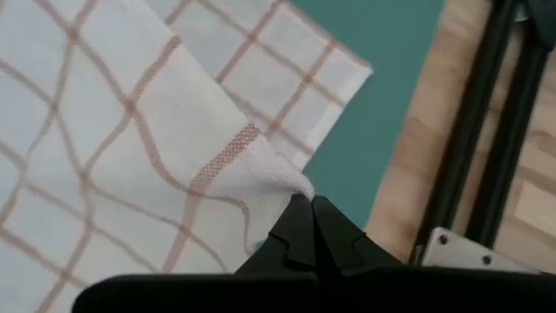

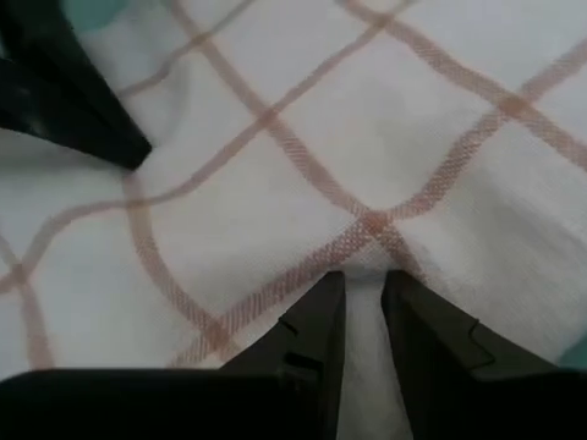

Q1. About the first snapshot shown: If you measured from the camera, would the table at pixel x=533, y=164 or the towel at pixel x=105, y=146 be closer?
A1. The towel, I think.

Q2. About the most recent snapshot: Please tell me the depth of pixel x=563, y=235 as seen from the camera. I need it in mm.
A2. Depth: 97 millimeters.

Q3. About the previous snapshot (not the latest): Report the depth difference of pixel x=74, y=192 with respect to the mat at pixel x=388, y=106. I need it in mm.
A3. Roughly -74 millimeters.

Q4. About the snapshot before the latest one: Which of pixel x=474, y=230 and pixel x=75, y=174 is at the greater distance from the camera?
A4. Pixel x=474, y=230 is further away.

